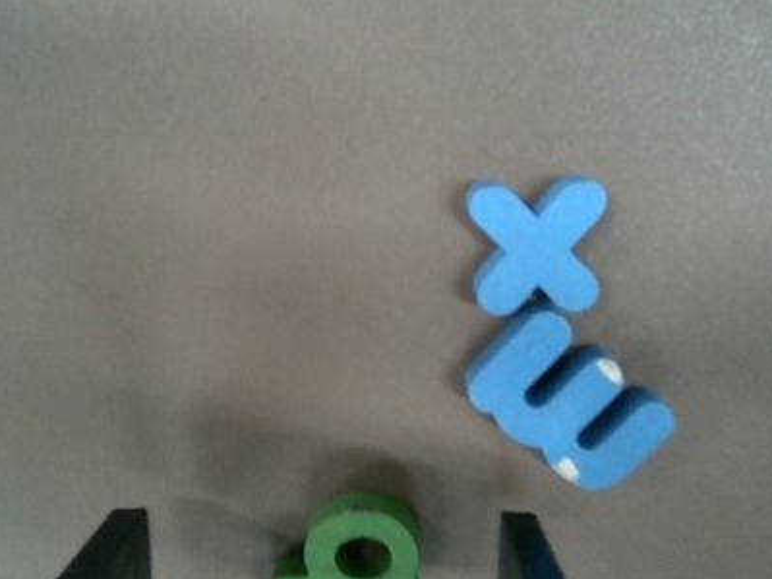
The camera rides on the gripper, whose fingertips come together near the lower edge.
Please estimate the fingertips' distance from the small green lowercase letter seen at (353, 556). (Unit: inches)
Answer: 0.3 inches.
